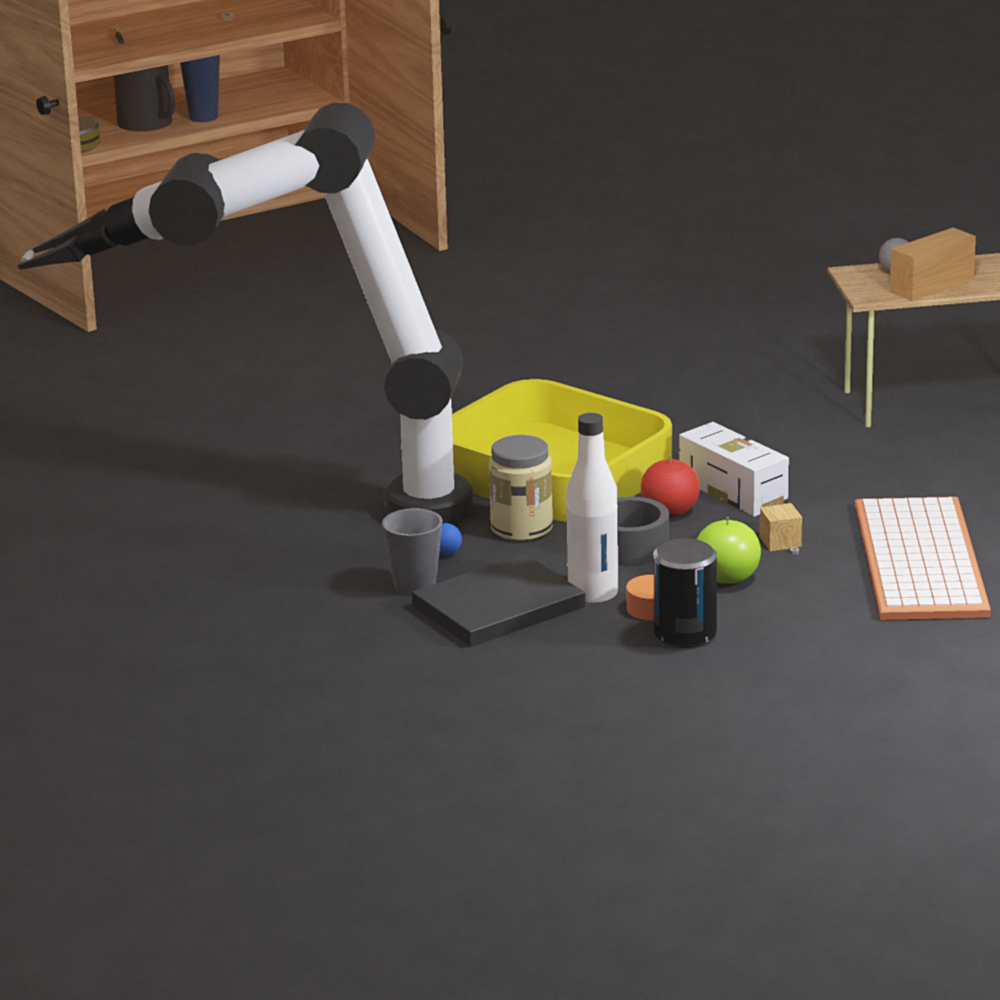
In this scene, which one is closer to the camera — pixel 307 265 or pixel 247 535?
pixel 247 535

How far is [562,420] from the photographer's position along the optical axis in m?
4.31

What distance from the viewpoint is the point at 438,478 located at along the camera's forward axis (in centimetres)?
405.2

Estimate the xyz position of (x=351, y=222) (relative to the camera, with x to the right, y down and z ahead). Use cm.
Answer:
(-18.1, -33.7, 391.0)

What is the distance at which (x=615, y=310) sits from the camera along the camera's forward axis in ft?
15.36

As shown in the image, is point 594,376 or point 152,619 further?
point 594,376

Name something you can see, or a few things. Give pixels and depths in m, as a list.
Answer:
- can [685,592]: 3.730 m
- ball [449,540]: 3.970 m

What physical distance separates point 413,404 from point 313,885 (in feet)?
2.76

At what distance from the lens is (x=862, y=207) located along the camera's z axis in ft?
16.49

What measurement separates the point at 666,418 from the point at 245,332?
75.0 cm

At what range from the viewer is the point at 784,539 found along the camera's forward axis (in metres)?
3.98

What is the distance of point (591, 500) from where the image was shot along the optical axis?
3813 mm

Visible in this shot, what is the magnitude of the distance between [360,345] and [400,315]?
2.096ft

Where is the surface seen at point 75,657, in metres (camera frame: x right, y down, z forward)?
(-0.499, 0.185, 3.783)

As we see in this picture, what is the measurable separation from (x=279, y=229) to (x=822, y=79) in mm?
1114

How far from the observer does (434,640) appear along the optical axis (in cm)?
379.8

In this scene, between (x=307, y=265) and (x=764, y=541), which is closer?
(x=764, y=541)

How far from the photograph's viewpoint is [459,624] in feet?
12.43
